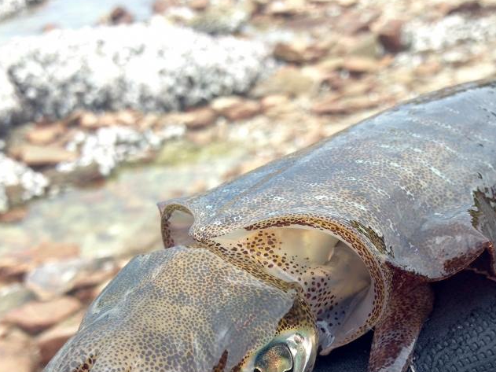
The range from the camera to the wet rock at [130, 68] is 2.21 m.
